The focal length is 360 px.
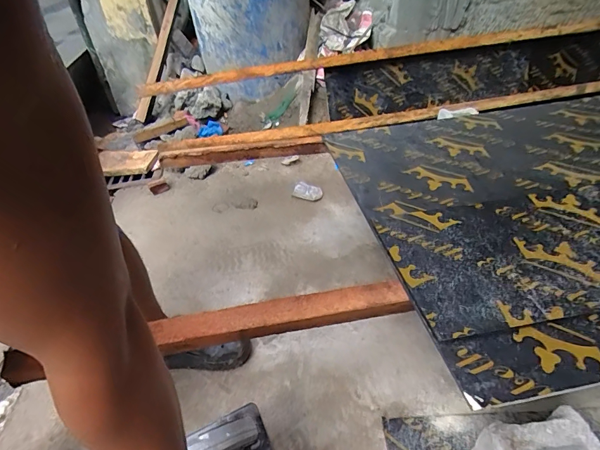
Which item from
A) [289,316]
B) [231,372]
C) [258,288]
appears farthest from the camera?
[258,288]

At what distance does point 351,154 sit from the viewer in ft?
3.25

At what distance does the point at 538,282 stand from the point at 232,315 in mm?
535

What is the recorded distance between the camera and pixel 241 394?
779 mm

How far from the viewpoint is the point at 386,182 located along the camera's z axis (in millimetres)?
882

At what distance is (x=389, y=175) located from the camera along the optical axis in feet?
3.04

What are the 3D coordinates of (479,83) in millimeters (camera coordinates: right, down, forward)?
(773, -606, 1582)

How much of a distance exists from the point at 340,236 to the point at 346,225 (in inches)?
1.97

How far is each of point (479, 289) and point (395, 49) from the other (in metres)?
1.20

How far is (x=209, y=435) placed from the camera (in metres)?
0.53

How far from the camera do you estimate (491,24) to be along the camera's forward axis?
148.2cm

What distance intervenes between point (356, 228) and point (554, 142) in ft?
1.89

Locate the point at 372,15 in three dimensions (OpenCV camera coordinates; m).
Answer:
(0.323, -0.939, 1.639)

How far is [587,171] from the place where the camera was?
88.5 centimetres

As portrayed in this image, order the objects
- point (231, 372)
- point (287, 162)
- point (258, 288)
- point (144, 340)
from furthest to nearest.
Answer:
point (287, 162) → point (258, 288) → point (231, 372) → point (144, 340)

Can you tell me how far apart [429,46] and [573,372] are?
4.366ft

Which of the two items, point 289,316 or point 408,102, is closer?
point 289,316

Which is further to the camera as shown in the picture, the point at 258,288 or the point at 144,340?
the point at 258,288

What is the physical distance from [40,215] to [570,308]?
2.369ft

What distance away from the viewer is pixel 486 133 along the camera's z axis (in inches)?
41.20

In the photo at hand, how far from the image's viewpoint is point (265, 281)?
1017 mm

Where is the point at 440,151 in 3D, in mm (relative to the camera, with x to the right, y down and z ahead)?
(380, -198, 992)

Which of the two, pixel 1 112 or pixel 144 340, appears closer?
pixel 1 112
